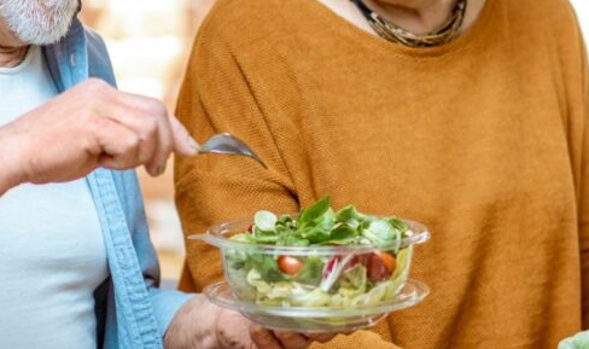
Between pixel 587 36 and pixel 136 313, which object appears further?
pixel 587 36

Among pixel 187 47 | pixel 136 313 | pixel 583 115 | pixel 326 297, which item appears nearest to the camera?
pixel 326 297

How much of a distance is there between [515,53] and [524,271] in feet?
1.06

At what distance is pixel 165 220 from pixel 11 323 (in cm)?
184

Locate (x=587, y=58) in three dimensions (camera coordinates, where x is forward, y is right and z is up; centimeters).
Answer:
(260, 43, 17)

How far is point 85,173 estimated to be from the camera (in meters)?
1.73

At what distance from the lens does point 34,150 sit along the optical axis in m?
1.69

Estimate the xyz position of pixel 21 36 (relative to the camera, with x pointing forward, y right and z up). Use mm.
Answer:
(2033, -315, 158)

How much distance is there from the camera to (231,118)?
2309 millimetres

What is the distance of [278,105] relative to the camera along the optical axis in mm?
2317

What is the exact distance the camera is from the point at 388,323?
233 cm

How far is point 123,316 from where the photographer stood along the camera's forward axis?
2113 millimetres

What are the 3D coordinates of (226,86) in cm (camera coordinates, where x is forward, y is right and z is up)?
(233, -9, 12)

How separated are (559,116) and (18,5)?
872mm

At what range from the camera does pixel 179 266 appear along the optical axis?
3.62 m

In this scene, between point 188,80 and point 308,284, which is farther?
point 188,80

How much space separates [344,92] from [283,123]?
0.10 metres

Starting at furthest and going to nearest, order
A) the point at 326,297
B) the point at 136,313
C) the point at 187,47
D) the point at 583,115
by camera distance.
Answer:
the point at 187,47, the point at 583,115, the point at 136,313, the point at 326,297

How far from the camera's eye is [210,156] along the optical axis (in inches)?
89.5

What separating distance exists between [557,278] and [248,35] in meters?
0.56

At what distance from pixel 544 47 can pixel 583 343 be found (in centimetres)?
71

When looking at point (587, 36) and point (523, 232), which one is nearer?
point (523, 232)

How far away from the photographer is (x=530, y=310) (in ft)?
7.98
